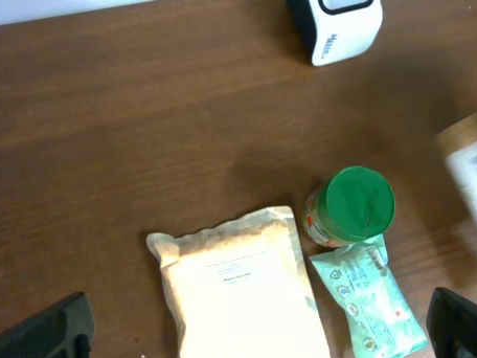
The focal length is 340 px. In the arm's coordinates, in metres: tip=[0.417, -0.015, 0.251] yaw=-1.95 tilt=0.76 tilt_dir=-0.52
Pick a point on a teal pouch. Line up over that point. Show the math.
Teal pouch: at (388, 336)
Where the gripper would land: (227, 297)
Offset right in the image ≈ 0.154 m
Offset up in the image ≈ -0.035 m
Image right, in the arm's axes = (cos(yaw), sin(yaw)) = (cos(-1.95), sin(-1.95)) = (-0.370, -0.929)
Image up, in the arm's axes = (-sin(yaw), cos(yaw)) = (0.929, -0.370)
Move = offset right × image right + offset up × image up = 0.154 × (-0.370, -0.929) + (-0.035) × (0.929, -0.370) = (-0.089, -0.130) m
Target = tip + move = (0.417, -0.015) + (-0.089, -0.130) = (0.328, -0.145) m
Length of the move = √((-0.089)² + (-0.130)²) = 0.158 m
Lined up to begin with (within 0.02 m)? 0.158 ≥ 0.02, so no
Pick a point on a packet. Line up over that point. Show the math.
Packet: at (236, 284)
Where the gripper would land: (227, 297)
Offset right in the image ≈ 0.009 m
Offset up in the image ≈ 0.011 m
Image right, in the arm's axes = (cos(yaw), sin(yaw)) = (cos(-1.95), sin(-1.95)) = (-0.370, -0.929)
Image up, in the arm's axes = (-sin(yaw), cos(yaw)) = (0.929, -0.370)
Move = offset right × image right + offset up × image up = 0.009 × (-0.370, -0.929) + 0.011 × (0.929, -0.370) = (0.007, -0.012) m
Target = tip + move = (0.417, -0.015) + (0.007, -0.012) = (0.424, -0.027) m
Length of the move = √(0.007² + (-0.012)²) = 0.014 m
Lined up to begin with (within 0.02 m)? 0.014 < 0.02, so yes
